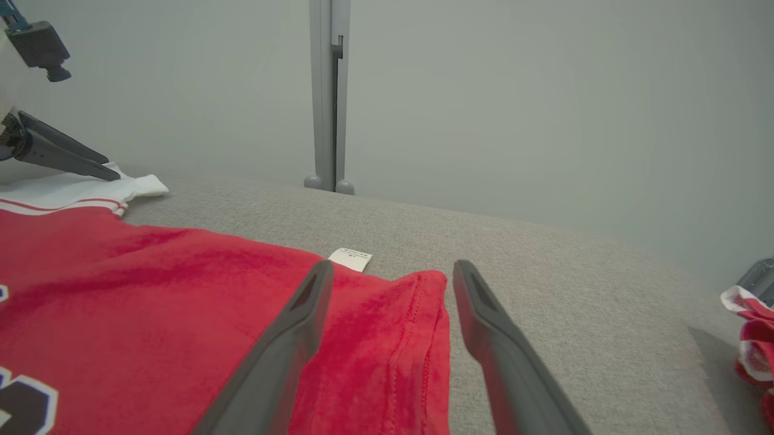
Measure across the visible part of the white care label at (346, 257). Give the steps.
Physical span: about 2.6 cm
Endpoints: (331, 254), (367, 263)
Span in the image = sqrt((367 - 331)^2 + (263 - 254)^2) = 37 px
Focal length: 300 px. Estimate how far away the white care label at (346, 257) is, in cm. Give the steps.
Depth = focal length * physical span / span in the image = 300 * 2.6 / 37 = 21.1 cm
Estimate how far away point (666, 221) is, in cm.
58.8
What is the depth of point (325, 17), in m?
0.491
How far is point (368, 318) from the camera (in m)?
0.163
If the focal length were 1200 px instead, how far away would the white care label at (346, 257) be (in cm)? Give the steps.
Depth = focal length * physical span / span in the image = 1200 * 2.6 / 37 = 84.3 cm
